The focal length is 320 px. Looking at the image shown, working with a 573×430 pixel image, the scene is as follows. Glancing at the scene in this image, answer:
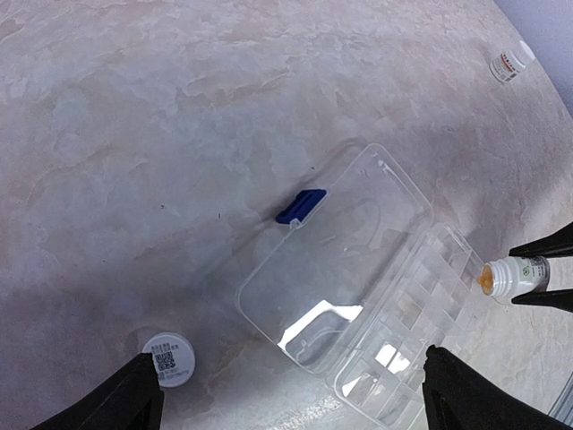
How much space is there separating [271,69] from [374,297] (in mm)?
164

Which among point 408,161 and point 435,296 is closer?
point 435,296

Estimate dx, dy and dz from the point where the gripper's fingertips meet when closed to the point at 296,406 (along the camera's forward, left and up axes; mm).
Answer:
(53, -4, -51)

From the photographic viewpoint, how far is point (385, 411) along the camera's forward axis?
16.0 centimetres

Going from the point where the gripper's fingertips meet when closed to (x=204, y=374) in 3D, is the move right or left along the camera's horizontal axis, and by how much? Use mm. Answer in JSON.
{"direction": "left", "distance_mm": 42}

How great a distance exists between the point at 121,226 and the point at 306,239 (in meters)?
0.10

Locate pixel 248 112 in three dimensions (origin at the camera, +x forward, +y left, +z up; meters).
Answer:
(0.188, 0.024, 0.064)

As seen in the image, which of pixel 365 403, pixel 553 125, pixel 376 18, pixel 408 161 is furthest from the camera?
pixel 553 125

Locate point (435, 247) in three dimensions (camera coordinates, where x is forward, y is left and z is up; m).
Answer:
(0.203, -0.103, -0.022)

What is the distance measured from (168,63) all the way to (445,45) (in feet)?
0.97

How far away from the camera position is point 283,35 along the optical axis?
0.22 meters

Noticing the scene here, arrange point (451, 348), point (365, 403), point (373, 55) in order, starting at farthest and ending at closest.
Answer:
point (373, 55), point (451, 348), point (365, 403)

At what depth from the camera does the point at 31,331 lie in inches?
4.60

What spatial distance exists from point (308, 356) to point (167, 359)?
73mm

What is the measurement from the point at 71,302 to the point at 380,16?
34.7 centimetres

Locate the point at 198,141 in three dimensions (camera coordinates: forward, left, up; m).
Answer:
(0.173, 0.051, 0.042)

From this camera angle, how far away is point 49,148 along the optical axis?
144mm

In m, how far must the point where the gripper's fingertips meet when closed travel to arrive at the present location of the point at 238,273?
0.07

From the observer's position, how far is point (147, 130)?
0.543ft

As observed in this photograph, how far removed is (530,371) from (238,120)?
0.32 m

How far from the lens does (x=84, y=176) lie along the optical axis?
14.8 cm

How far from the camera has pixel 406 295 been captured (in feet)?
0.61

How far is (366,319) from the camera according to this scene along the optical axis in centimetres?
17.3

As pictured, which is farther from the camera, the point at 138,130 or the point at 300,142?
the point at 300,142

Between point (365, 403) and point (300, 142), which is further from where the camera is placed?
point (300, 142)

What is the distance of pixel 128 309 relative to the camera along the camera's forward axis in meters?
0.14

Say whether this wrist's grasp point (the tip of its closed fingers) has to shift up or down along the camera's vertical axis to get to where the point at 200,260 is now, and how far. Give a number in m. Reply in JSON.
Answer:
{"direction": "up", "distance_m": 0.028}
